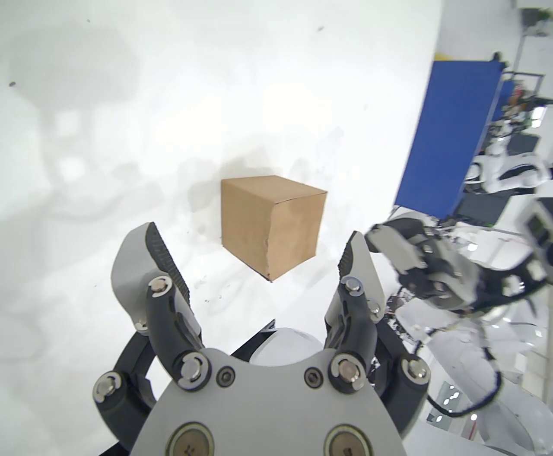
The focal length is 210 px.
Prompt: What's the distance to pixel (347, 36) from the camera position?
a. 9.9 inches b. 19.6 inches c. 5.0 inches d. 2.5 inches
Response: a

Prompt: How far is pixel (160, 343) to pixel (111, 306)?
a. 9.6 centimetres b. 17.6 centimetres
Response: b

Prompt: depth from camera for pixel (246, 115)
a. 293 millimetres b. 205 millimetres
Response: b

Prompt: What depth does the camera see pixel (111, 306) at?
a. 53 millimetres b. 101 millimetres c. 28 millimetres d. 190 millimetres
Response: d

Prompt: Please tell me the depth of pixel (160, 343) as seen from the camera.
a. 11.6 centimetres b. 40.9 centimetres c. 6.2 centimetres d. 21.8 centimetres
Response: c

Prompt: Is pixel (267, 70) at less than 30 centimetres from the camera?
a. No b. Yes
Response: b

